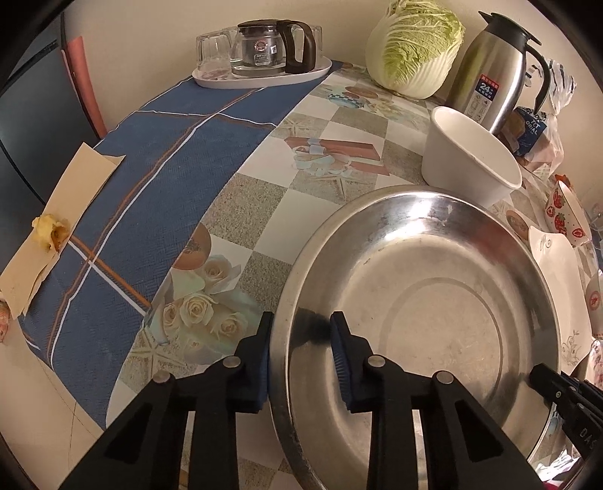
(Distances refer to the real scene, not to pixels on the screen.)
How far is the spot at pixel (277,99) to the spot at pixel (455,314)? 31.2 cm
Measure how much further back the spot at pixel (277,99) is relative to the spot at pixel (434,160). 8.7 cm
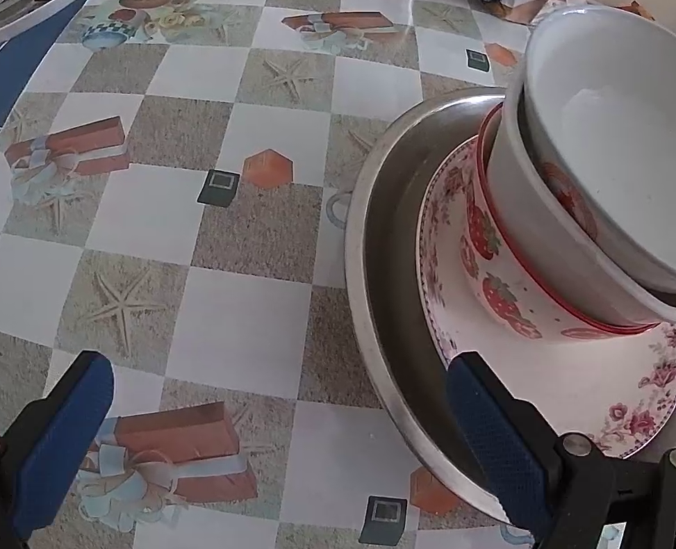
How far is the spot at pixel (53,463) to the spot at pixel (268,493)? 13.1 cm
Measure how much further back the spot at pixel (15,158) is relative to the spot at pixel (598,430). 5.6 cm
